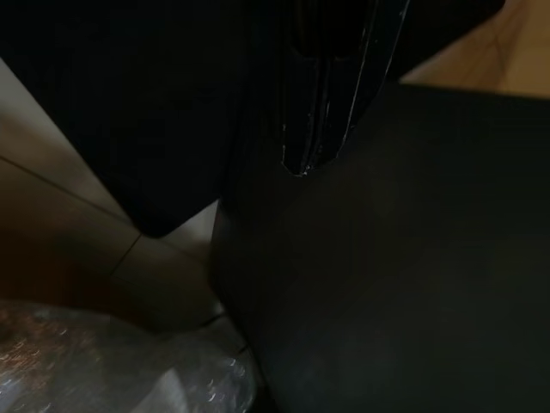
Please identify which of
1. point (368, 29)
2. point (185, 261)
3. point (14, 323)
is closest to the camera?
point (368, 29)

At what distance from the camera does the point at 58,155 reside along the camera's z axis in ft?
2.000

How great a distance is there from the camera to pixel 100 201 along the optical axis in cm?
68.1

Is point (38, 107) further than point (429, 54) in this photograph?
No

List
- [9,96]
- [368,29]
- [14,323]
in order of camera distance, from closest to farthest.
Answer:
[368,29]
[14,323]
[9,96]

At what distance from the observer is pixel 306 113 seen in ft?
0.265

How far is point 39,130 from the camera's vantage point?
0.581 meters

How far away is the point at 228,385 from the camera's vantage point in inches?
21.13

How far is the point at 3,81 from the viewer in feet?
1.748

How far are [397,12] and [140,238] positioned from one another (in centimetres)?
77.5

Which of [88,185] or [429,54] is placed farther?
[429,54]

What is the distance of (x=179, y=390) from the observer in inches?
17.98

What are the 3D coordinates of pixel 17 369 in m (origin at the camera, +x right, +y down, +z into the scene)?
(-0.247, 0.149, 0.320)

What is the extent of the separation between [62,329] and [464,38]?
4.155 feet

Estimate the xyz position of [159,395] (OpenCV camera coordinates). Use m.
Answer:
(-0.149, 0.233, 0.430)

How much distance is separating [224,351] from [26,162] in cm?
47.8

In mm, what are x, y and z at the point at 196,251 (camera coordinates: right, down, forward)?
(-200, 96, 852)

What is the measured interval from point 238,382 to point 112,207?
1.402 feet

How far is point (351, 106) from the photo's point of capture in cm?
8.0

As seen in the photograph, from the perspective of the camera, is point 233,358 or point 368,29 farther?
point 233,358

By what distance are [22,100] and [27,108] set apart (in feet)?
0.046

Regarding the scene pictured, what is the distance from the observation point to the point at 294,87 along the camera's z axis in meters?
0.074

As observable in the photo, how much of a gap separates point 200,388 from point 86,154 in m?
0.466
